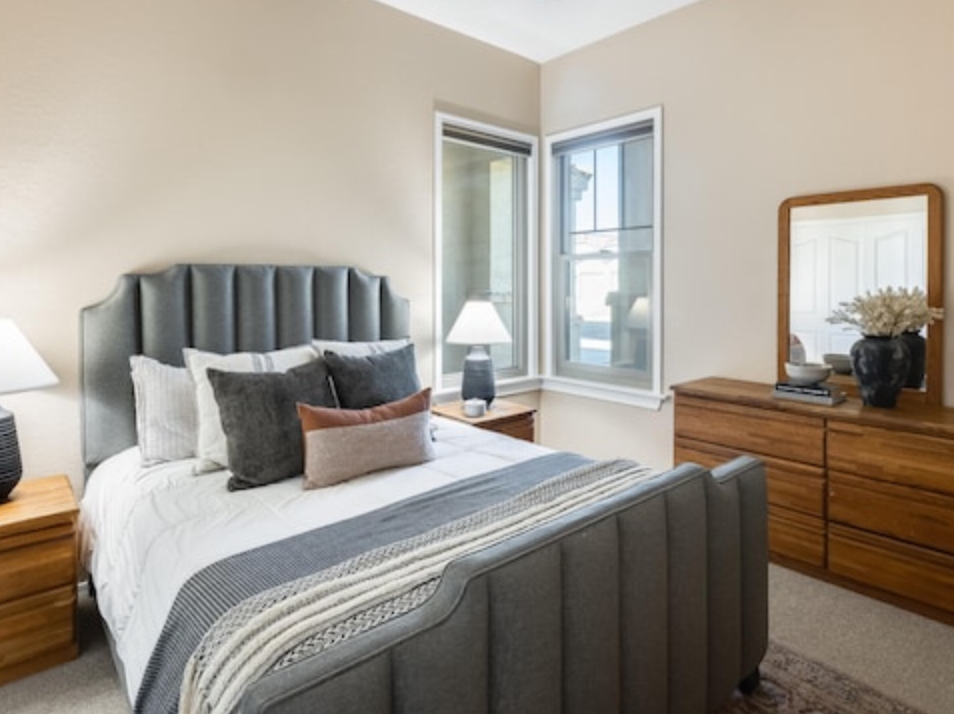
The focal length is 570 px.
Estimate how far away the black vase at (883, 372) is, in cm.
252.1
